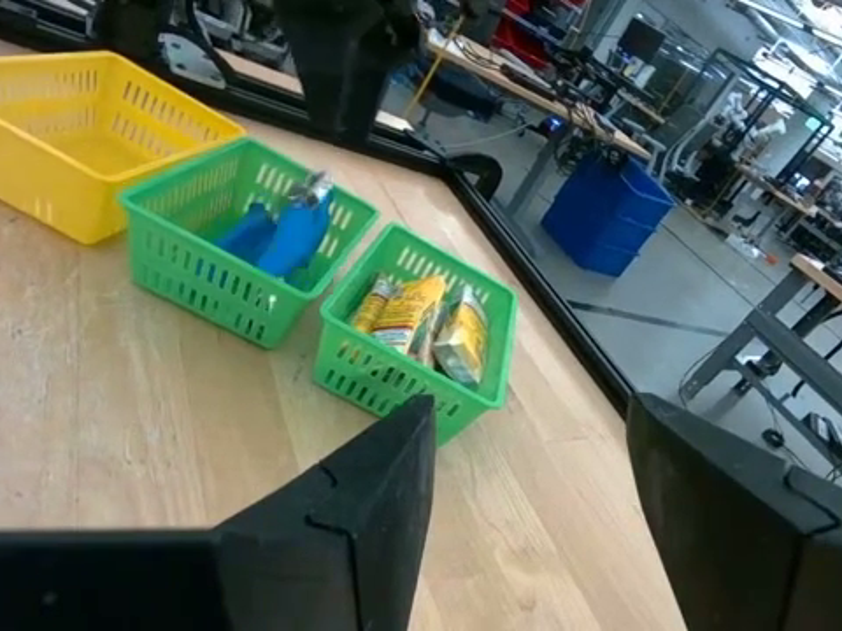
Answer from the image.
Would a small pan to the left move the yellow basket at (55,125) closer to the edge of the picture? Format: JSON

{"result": "no"}

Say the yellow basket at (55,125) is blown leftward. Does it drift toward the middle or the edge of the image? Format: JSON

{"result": "the edge"}

